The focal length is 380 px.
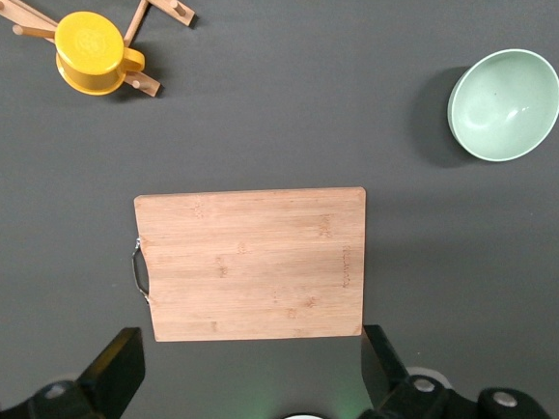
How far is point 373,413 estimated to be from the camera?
8.8cm

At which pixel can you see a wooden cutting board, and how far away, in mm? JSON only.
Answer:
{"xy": [249, 263], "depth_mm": 561}

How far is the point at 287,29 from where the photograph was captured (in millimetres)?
485

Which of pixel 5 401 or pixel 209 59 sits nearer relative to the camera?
pixel 209 59

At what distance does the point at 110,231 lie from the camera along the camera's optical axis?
1.827ft

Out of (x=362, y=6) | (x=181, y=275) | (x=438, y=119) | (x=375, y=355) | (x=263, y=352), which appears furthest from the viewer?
(x=263, y=352)

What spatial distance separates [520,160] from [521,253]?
0.14 meters

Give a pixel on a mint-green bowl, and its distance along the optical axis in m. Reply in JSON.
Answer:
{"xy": [504, 104], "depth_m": 0.503}

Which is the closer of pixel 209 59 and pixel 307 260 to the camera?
pixel 209 59

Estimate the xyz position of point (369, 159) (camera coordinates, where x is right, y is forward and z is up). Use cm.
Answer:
(12.7, 53.1, 7.0)

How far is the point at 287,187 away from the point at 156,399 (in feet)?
1.42

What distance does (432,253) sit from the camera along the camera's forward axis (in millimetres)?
570

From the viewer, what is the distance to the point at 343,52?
1.618 ft

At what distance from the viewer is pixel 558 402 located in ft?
2.12

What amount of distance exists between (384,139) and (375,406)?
0.44m

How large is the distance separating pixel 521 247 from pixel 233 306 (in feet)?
1.48

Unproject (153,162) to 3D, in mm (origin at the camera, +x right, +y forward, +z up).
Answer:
(-178, 530, 67)

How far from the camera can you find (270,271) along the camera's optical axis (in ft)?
1.85

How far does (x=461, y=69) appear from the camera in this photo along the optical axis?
0.50m
